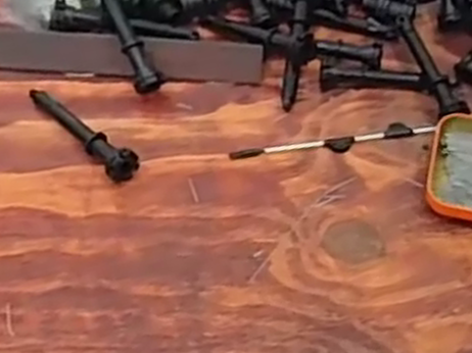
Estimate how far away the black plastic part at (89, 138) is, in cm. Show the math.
Edges: (29, 91), (133, 174)
Physical size ~ 8.3 cm
Apparent size = sqrt((133 - 29)**2 + (174 - 91)**2) = 133 px
Focal length ~ 810 px
Depth = focal length * physical size / apparent size = 810 * 8.3 / 133 = 50.5 cm
